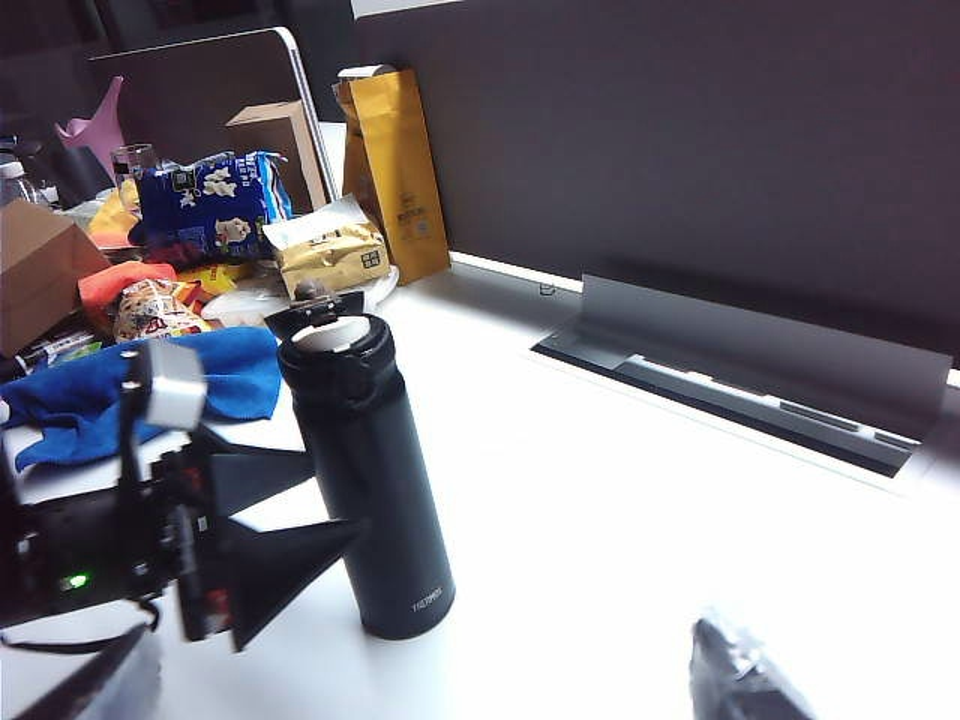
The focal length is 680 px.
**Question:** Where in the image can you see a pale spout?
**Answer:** (323, 336)

